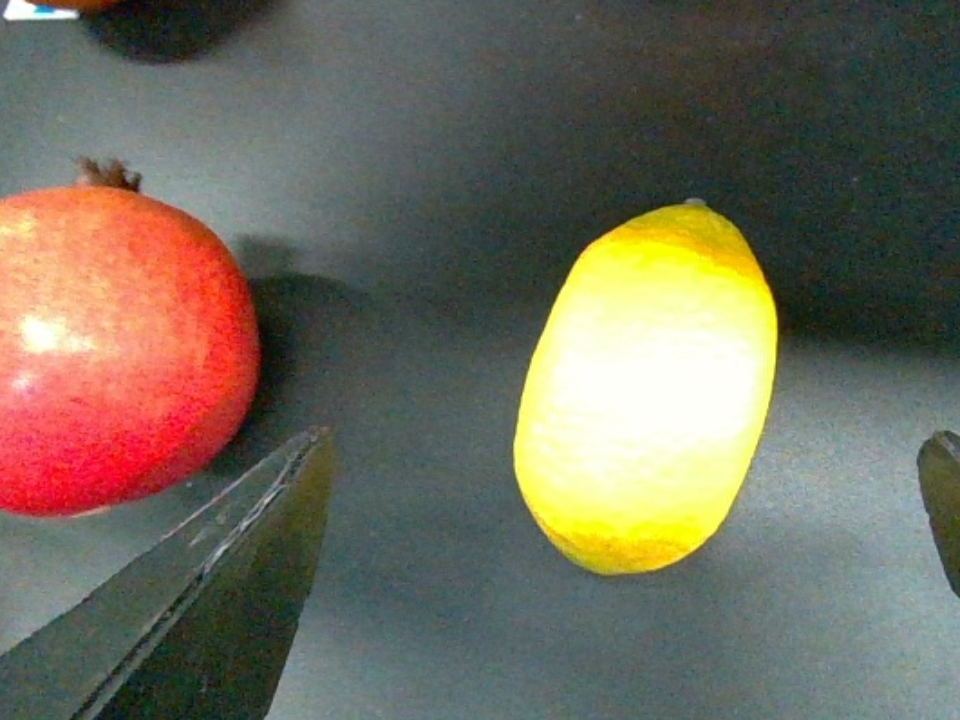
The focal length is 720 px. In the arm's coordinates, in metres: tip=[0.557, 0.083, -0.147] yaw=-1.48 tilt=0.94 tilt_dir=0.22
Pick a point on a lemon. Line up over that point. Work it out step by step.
Lemon: at (648, 388)
Spot straight below the gripper: (634, 492)
Gap right in the picture ≈ 0.004 m
Gap up in the picture ≈ 0.018 m
Picture right, in the arm's axes = (cos(yaw), sin(yaw)) = (cos(-1.48), sin(-1.48)) = (0.091, -0.996)
Picture up, in the arm's axes = (-sin(yaw), cos(yaw)) = (0.996, 0.091)
Move = gap right · picture right + gap up · picture up = 0.004 · (0.091, -0.996) + 0.018 · (0.996, 0.091) = (0.018, -0.002) m
New position = tip + move = (0.557, 0.083) + (0.018, -0.002) = (0.575, 0.081) m
Distance to move = √(0.018² + (-0.002)²) = 0.018 m
Already lined up (within 0.02 m)? 0.018 < 0.02, so yes
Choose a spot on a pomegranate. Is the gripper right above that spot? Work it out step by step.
Pomegranate: at (100, 350)
Spot straight below the gripper: (634, 492)
Gap right in the picture ≈ -0.108 m
Gap up in the picture ≈ 0.027 m
Picture right, in the arm's axes = (cos(yaw), sin(yaw)) = (cos(-1.48), sin(-1.48)) = (0.091, -0.996)
Picture up, in the arm's axes = (-sin(yaw), cos(yaw)) = (0.996, 0.091)
Move = gap right · picture right + gap up · picture up = -0.108 · (0.091, -0.996) + 0.027 · (0.996, 0.091) = (0.017, 0.110) m
New position = tip + move = (0.557, 0.083) + (0.017, 0.110) = (0.574, 0.193) m
Distance to move = √(0.017² + 0.110²) = 0.111 m
Lined up (within 0.02 m)? 0.111 ≥ 0.02, so no
